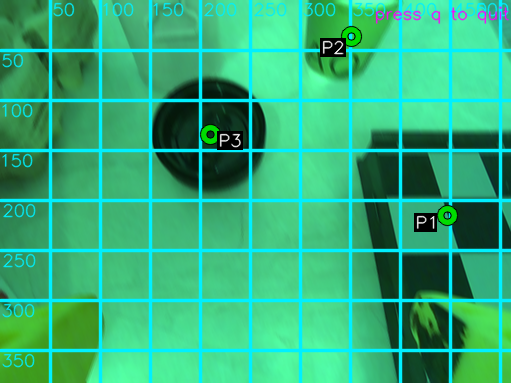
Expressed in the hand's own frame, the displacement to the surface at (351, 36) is 8.3cm to the right, 7.5cm up and 23.1cm forward.
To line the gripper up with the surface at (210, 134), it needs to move 3.7cm to the left.
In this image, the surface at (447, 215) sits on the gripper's right.
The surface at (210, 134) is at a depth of 26.4cm.
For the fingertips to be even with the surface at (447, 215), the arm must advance 12.1cm.
